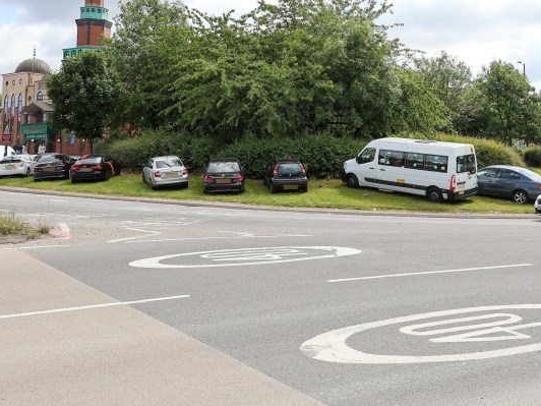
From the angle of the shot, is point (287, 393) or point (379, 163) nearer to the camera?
point (287, 393)

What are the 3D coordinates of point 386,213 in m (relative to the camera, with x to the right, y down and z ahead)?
(4.46, 0.39, 26.09)

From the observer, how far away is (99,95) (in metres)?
44.7

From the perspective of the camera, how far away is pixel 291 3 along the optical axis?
3764 cm

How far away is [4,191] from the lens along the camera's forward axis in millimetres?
33652

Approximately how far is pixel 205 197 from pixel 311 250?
1671 centimetres

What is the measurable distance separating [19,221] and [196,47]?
78.5 ft

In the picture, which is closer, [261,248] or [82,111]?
[261,248]

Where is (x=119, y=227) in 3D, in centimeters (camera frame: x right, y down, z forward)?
(-404, 65, 1848)

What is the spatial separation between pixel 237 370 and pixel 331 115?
2835cm

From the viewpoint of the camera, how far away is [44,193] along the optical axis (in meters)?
32.2

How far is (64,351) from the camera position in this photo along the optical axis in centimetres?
634

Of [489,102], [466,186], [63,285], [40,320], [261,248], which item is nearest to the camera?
[40,320]

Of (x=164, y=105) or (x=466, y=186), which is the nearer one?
(x=466, y=186)

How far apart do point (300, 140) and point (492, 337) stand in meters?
26.5

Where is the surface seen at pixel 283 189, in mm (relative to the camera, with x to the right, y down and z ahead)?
(566, -582, 30043)

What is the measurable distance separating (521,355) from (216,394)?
2847 mm

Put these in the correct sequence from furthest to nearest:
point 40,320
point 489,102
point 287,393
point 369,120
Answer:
point 489,102 > point 369,120 > point 40,320 > point 287,393

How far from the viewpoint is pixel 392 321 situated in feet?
24.3

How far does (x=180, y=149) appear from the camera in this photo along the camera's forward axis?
36.0m

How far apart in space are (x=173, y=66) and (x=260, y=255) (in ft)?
92.8

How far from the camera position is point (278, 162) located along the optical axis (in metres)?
30.5

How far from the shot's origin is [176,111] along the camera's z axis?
40.2 meters
